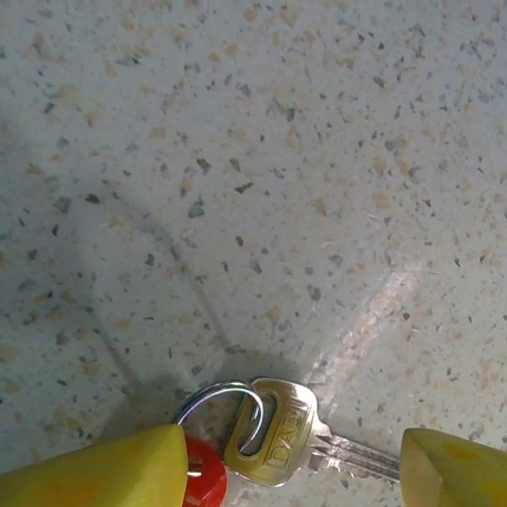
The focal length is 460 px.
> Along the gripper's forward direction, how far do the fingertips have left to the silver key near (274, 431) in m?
About 0.013 m.
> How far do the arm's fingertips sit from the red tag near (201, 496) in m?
About 0.025 m.
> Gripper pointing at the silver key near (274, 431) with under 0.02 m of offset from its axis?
Yes.
